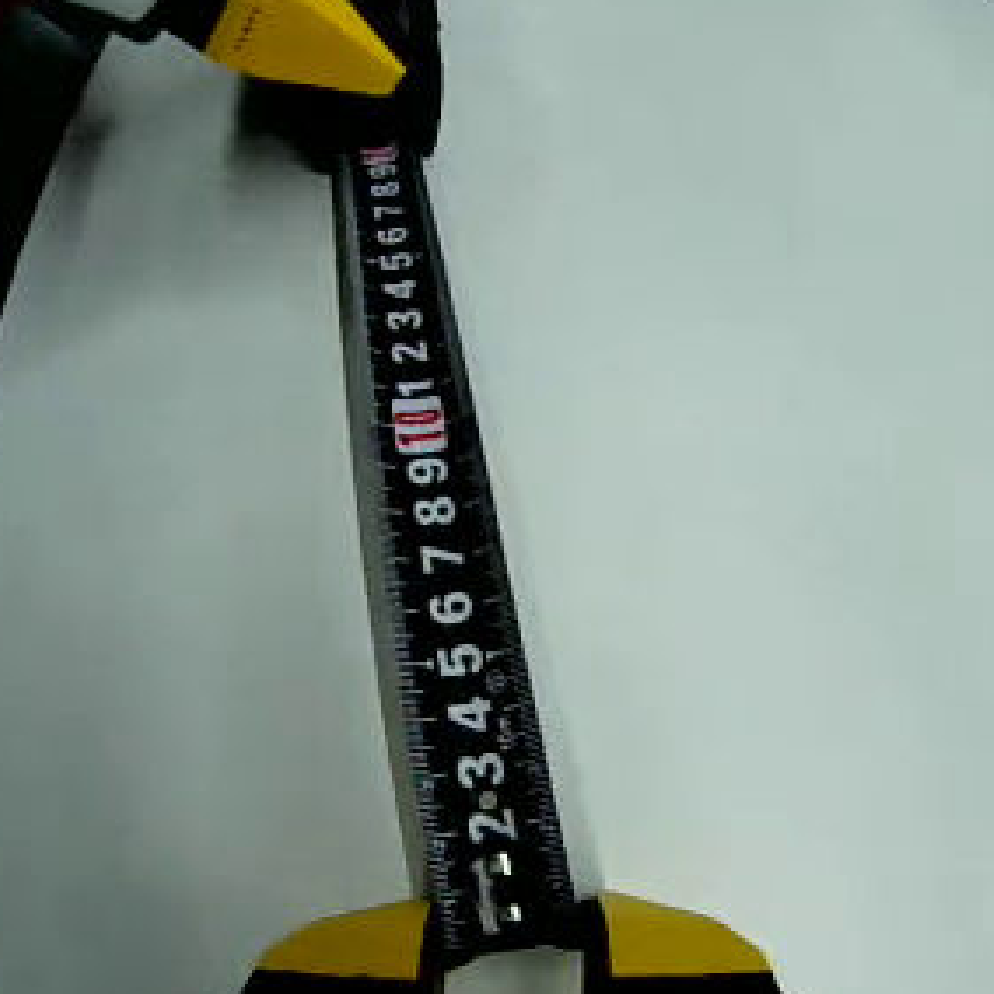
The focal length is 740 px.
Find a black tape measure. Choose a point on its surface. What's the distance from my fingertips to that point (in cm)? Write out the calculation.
Where the fingertips would meet: pixel (537, 868), depth ≈ 12.5 cm
Black tape measure: pixel (474, 747), depth ≈ 11.7 cm
Forward = object depth − fingertip depth = 11.7 − 12.5 = -0.8 cm
Right of the fingertips ≈ -1.1 cm
Down from the fingertips ≈ -2.6 cm
Total distance = √(forward² + right² + down²) = √((-0.8)² + (-1.1)² + (-2.6)²) = 2.9 cm
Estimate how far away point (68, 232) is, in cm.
19.2
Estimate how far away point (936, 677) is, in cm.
14.1
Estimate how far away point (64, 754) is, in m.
0.131
